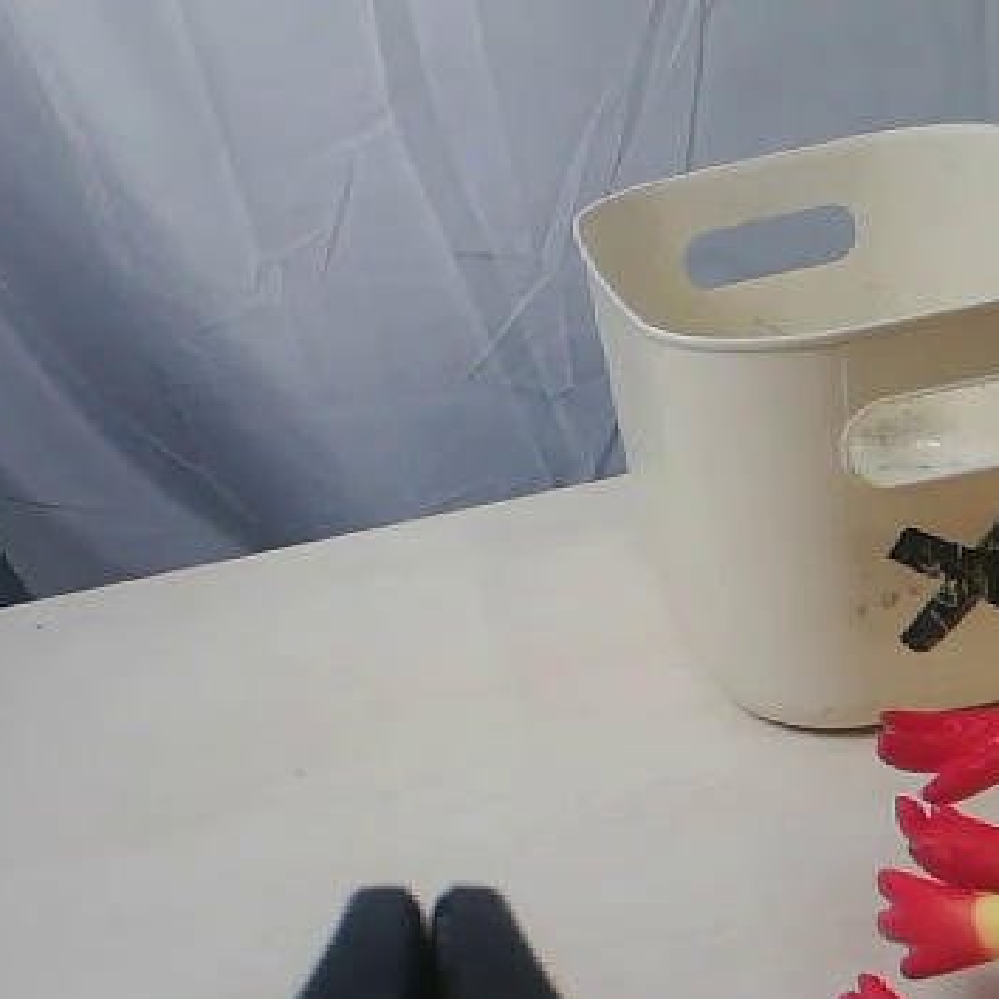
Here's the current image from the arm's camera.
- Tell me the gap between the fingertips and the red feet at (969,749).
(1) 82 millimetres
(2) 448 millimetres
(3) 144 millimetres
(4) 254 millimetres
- (4)
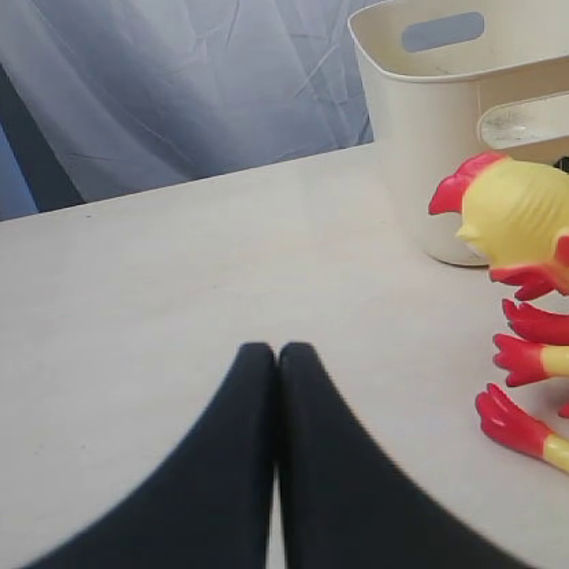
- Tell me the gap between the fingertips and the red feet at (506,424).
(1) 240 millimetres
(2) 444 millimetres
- (1)
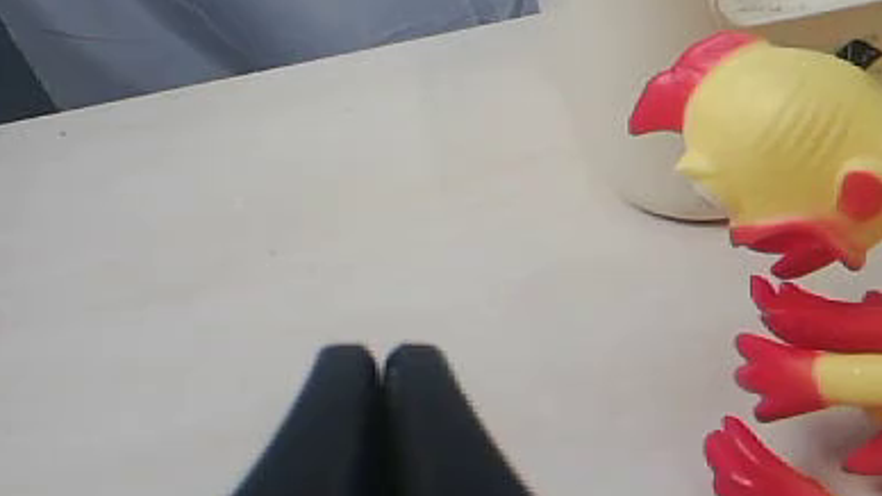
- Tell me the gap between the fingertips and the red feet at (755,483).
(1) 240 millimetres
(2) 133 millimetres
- (1)
